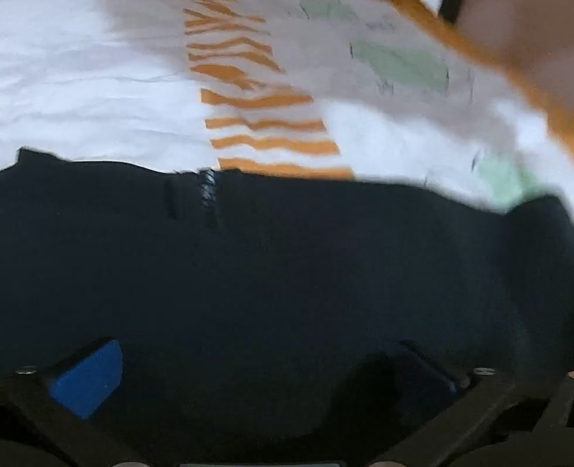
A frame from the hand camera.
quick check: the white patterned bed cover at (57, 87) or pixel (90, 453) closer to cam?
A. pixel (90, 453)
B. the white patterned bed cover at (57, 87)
A
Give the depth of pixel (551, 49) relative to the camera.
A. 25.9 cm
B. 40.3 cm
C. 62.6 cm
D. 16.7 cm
C
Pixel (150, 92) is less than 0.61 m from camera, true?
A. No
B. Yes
B
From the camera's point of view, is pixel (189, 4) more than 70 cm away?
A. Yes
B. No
B
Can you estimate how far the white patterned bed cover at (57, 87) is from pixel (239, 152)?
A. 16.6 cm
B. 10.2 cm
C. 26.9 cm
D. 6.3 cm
A
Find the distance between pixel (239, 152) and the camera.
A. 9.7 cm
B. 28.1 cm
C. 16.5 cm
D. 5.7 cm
B
